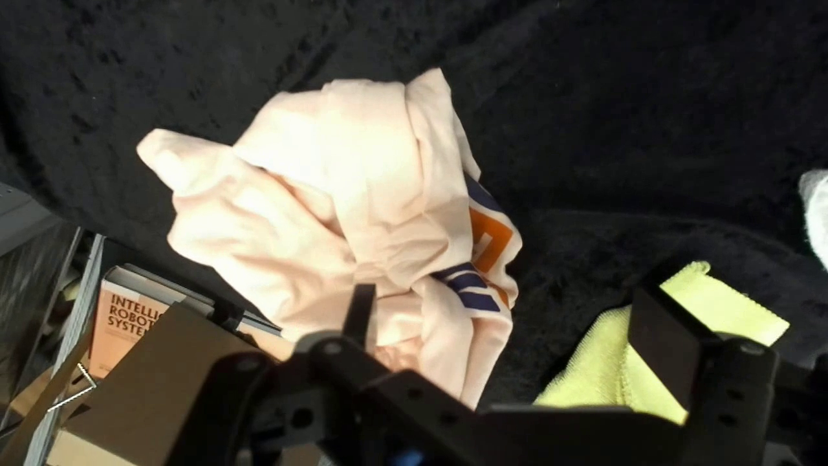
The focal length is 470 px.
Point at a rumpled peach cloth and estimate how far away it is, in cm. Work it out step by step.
Location: (343, 213)
Edge pixels: (237, 291), (504, 214)
Span in the image = sqrt((504 - 237)^2 + (291 - 214)^2) = 278 px
True span ≈ 16.1 cm
Distance = focal length * true span / span in the image = 470 * 16.1 / 278 = 27.2 cm
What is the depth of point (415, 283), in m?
0.240
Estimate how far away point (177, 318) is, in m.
0.784
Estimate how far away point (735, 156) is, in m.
0.266
